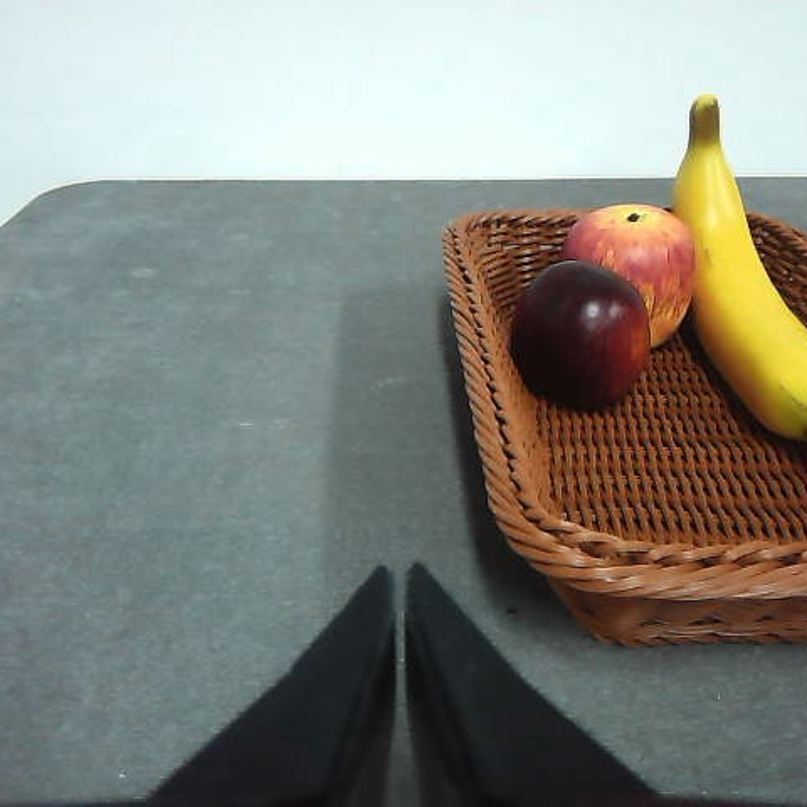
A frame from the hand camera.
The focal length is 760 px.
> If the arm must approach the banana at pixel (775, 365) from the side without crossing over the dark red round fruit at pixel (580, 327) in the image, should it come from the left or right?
Right
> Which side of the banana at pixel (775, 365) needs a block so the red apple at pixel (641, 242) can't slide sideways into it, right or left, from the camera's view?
Left
